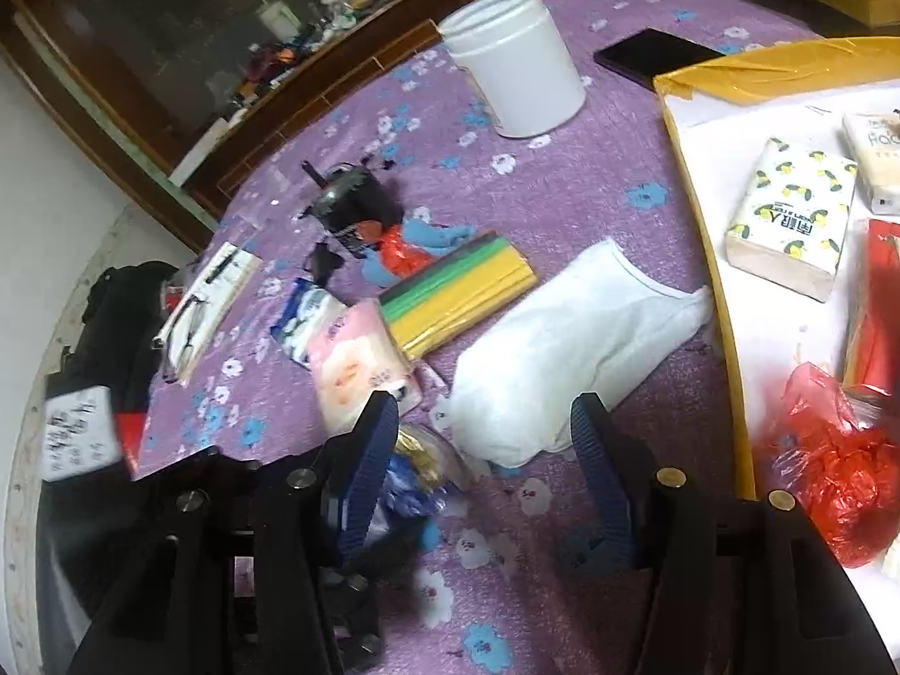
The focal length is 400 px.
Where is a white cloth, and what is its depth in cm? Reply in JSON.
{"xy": [600, 326], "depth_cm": 16.5}
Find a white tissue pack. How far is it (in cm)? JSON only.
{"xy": [786, 235], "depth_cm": 12.8}
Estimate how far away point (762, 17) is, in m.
0.25
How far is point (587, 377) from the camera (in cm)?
15.6
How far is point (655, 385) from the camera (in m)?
0.15
